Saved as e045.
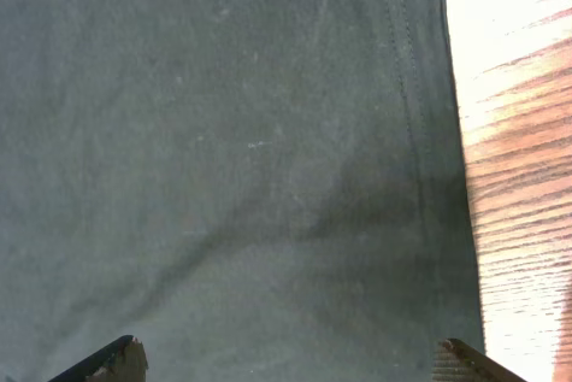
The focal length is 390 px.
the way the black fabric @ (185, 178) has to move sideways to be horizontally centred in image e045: right.
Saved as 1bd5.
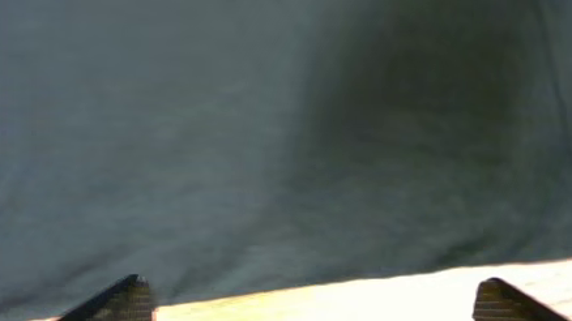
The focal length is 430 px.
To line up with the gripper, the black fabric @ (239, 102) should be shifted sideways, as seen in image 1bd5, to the right.
